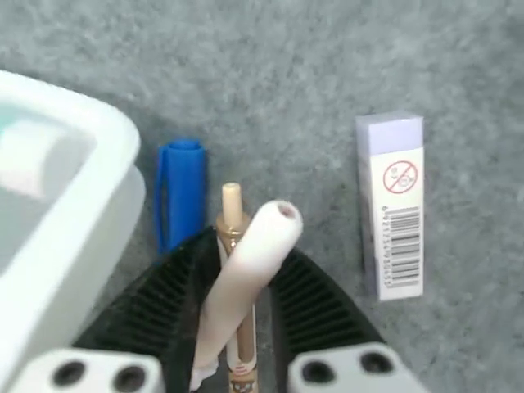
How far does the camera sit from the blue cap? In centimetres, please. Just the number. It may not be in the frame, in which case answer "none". 11.7
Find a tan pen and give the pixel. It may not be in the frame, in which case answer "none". x=231, y=209
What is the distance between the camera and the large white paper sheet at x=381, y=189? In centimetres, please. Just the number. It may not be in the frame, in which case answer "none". none
